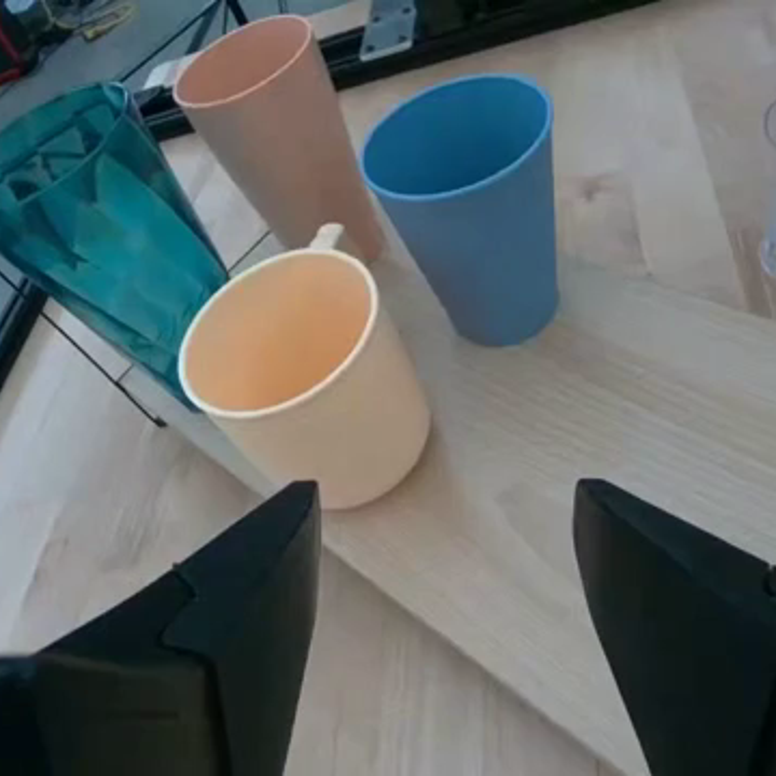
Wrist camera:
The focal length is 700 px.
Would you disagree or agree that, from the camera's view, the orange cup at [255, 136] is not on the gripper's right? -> agree
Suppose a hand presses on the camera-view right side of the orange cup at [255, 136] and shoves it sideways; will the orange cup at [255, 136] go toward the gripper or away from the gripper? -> away from the gripper
